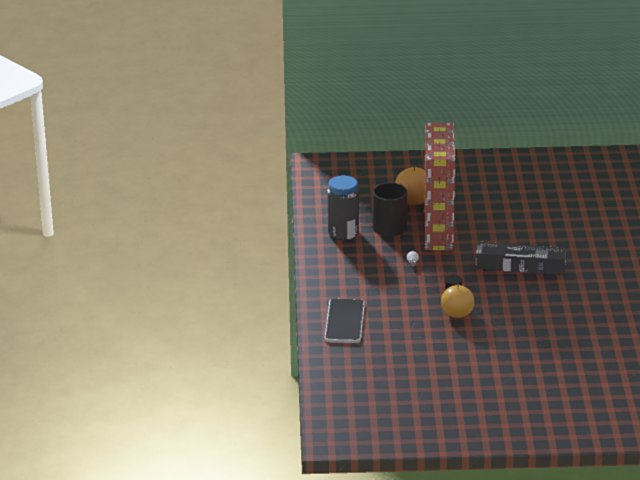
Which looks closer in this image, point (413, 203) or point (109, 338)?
point (413, 203)

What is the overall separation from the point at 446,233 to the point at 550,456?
72.1 centimetres

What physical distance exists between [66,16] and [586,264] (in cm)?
292.2

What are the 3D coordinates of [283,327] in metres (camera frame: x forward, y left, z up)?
(5.636, 0.091, -0.217)

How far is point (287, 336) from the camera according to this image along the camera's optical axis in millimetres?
5602

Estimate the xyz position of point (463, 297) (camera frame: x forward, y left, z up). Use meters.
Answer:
(4.463, -0.282, -0.113)

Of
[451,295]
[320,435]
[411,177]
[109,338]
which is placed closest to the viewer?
[320,435]

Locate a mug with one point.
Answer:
[389, 209]

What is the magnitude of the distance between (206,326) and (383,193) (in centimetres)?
100.5

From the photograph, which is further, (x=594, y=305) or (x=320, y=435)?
(x=594, y=305)

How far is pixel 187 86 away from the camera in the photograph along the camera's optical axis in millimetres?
6730

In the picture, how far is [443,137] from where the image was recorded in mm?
4673

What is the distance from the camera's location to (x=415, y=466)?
4.118 meters

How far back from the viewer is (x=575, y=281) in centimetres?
460.5

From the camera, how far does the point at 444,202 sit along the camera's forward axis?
4.651 meters

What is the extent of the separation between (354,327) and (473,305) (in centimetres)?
24.1

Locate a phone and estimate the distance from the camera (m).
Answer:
[344, 321], 4.477 m

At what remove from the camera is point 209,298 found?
575.2 centimetres

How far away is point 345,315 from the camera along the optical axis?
449.5cm
